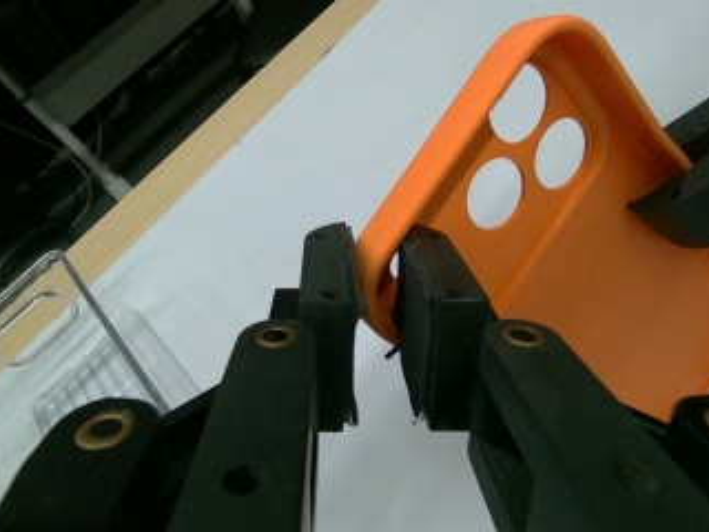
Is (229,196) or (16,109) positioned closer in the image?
(229,196)

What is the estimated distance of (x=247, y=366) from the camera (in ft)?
0.219

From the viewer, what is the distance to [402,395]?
9.46 inches

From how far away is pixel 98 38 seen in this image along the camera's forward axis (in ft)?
4.735

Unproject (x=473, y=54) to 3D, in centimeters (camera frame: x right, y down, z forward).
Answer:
(9.1, -16.2, 36.9)

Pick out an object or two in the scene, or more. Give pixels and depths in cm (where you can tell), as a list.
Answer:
- clear case (18,366)
- orange phone case (594,256): 11.9 cm

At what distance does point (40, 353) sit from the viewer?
340mm

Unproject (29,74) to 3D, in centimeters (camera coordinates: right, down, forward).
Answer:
(-94.9, -56.1, 137.1)

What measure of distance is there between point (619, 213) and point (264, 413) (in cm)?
9.9

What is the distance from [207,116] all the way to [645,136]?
68.10 inches

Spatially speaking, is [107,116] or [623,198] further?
[107,116]

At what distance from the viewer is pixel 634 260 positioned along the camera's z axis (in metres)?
0.126

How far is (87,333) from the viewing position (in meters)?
0.337

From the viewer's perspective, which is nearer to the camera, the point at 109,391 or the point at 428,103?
the point at 109,391

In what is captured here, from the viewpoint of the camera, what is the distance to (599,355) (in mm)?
138

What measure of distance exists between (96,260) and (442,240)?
0.403 meters

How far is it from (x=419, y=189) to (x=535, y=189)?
0.030m

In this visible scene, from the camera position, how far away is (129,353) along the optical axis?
0.995 feet
